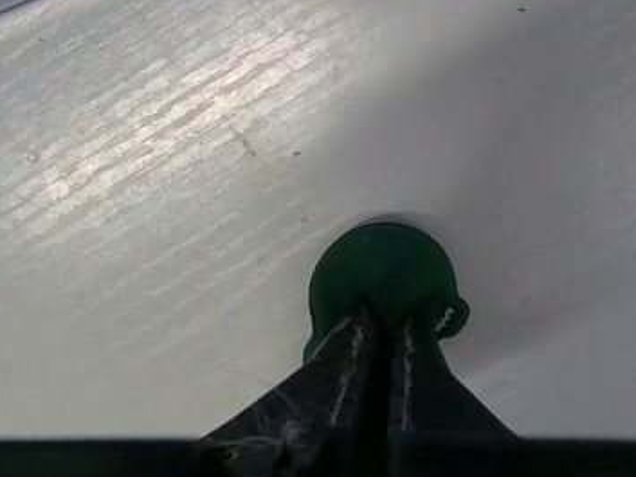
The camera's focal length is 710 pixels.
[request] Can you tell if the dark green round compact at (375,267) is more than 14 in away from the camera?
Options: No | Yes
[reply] No
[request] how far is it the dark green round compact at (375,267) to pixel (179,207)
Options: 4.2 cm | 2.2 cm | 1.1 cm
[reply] 4.2 cm
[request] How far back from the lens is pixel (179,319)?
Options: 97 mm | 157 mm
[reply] 157 mm
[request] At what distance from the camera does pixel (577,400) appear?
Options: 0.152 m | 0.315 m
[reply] 0.152 m
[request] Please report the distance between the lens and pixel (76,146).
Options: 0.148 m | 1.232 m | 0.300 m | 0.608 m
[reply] 0.148 m
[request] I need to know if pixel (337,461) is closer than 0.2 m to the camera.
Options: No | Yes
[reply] Yes
